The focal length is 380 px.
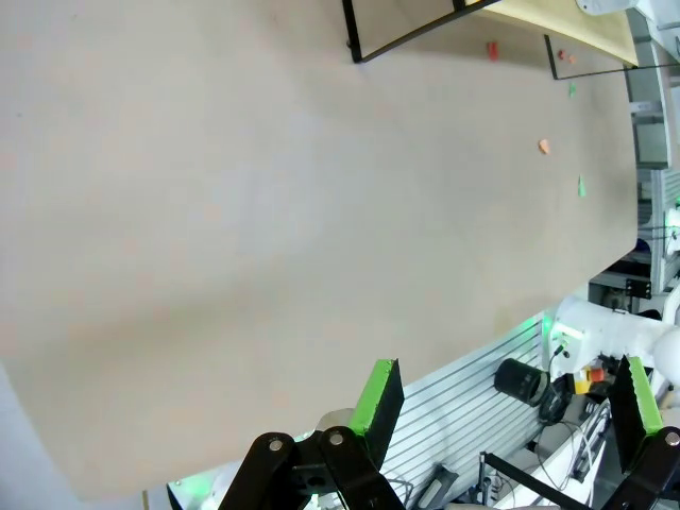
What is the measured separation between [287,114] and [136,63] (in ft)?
0.49

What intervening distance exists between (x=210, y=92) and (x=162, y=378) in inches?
9.50

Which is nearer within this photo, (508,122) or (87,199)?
(87,199)

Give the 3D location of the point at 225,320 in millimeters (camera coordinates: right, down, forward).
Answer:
(-107, 40, 322)

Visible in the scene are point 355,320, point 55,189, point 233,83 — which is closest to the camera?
point 55,189

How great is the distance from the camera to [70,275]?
224 millimetres

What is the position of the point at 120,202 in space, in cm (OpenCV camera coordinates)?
(-16.8, -5.3, 24.6)

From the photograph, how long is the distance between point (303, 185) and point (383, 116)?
131 mm

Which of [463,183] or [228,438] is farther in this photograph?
[463,183]

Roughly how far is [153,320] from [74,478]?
15.6cm

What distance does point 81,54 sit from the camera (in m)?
0.20

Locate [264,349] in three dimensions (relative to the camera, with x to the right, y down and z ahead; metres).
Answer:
(-0.080, 0.071, 0.354)

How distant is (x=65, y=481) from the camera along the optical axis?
0.22 m

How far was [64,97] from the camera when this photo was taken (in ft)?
0.66

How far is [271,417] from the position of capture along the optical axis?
36.6 centimetres

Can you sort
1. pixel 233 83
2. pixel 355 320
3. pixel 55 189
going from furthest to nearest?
pixel 355 320 > pixel 233 83 > pixel 55 189

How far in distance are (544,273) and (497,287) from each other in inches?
5.15

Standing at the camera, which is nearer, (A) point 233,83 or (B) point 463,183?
(A) point 233,83

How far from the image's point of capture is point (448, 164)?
47.1 cm

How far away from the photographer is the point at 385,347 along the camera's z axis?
463 millimetres

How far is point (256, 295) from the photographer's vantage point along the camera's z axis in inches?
13.45

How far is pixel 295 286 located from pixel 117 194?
18.8 cm

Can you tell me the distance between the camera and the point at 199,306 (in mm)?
302
